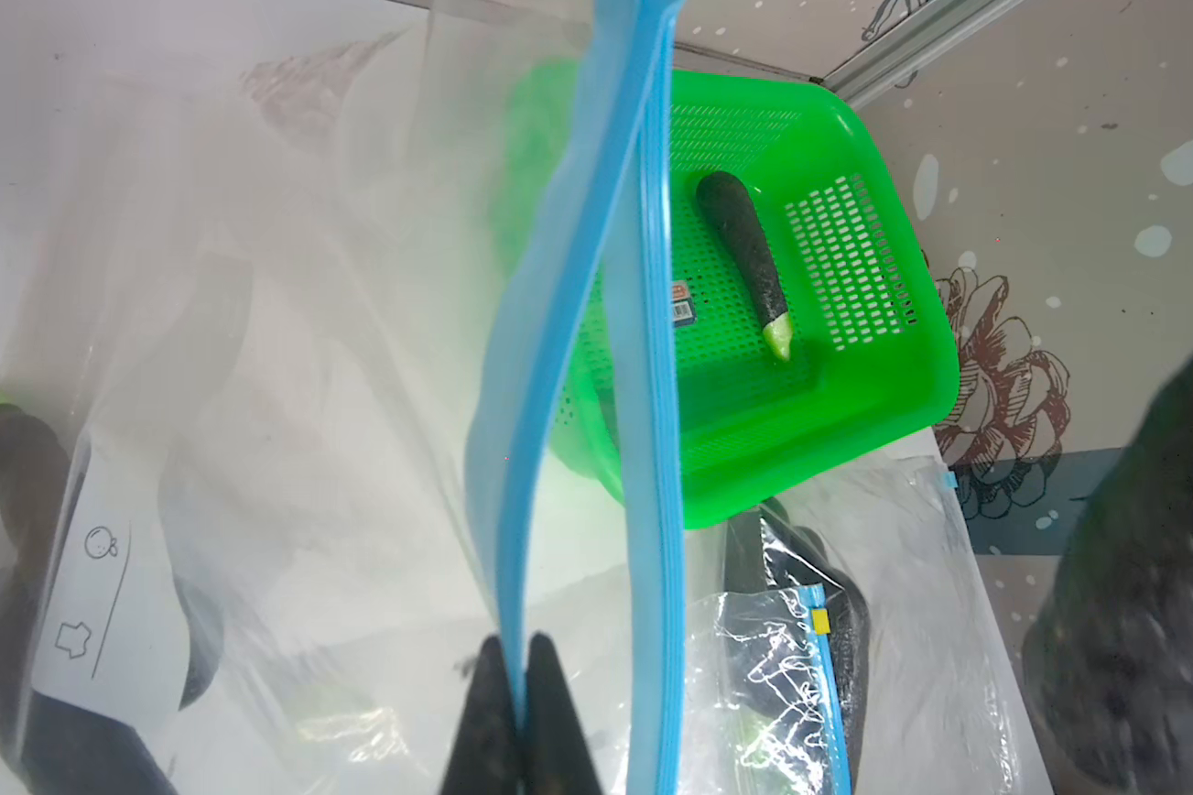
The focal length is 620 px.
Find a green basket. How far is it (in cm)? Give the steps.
Position in the image: (787, 400)
Edges: (802, 84), (823, 470)
Apparent span = √((823 - 802)² + (470 - 84)²) = 387 px
Physical span ≈ 29.2 cm
Distance = focal length · physical span / apparent span = 620 · 29.2 / 387 = 46.8 cm
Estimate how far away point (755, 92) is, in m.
0.469
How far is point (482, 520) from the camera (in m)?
0.103
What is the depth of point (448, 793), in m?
0.066
